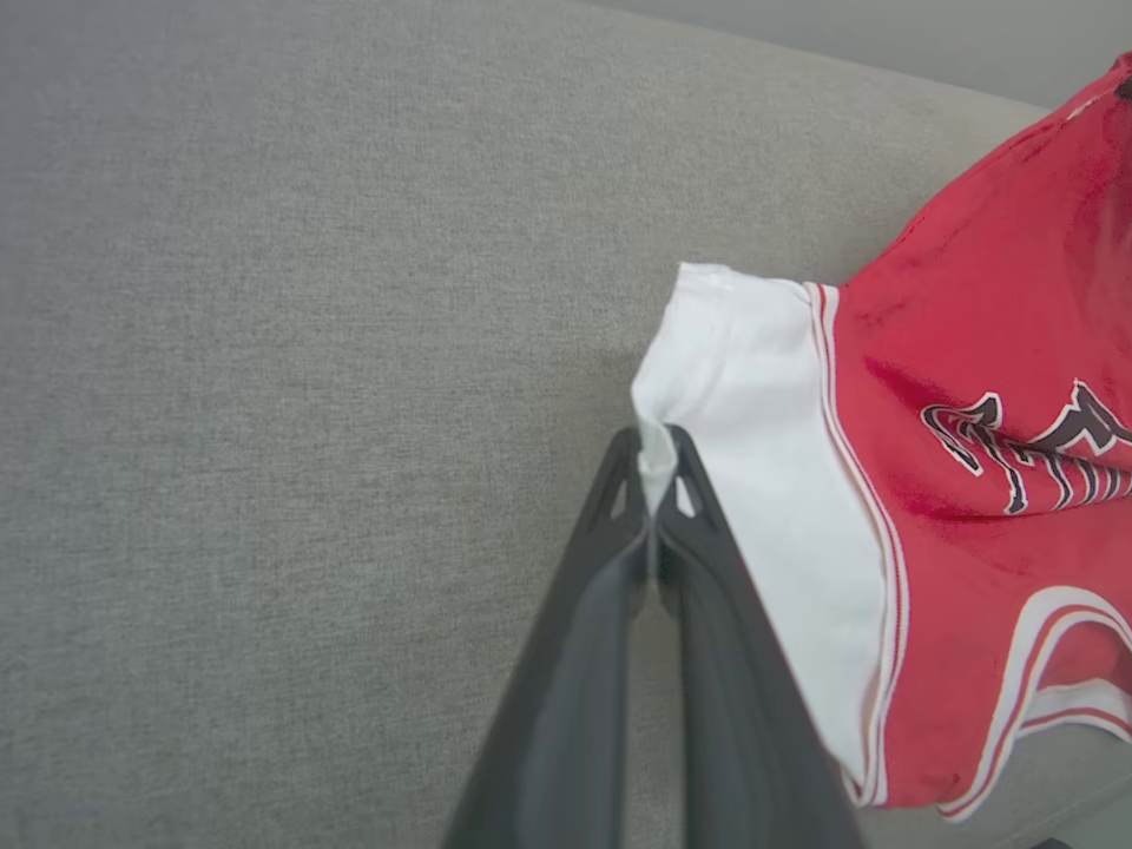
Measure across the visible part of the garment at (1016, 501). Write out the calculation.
Actual span ≈ 26.3 cm
Edges: (893, 244), (1130, 740)
Span in the image = √((1130 - 893)² + (740 - 244)²) = 550 px
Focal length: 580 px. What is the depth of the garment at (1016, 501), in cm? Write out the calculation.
Depth = focal length · actual span / span in the image = 580 · 26.3 / 550 = 27.7 cm
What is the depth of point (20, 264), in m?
0.19
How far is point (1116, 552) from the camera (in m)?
0.28
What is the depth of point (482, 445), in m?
0.21
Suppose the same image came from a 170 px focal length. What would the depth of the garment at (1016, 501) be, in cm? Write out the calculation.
Depth = focal length · actual span / span in the image = 170 · 26.3 / 550 = 8.1 cm
